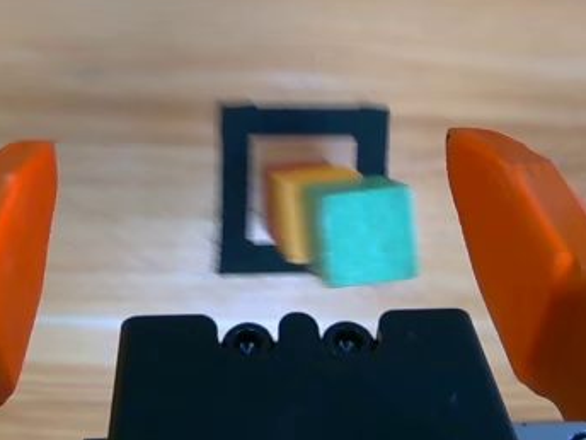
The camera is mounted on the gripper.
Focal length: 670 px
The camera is 374 mm above the work surface.
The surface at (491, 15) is 0 mm above the work surface.
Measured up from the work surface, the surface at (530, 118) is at 0 mm.
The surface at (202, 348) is 299 mm above the work surface.
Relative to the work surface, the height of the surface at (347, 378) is 303 mm.
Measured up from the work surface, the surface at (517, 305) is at 269 mm.
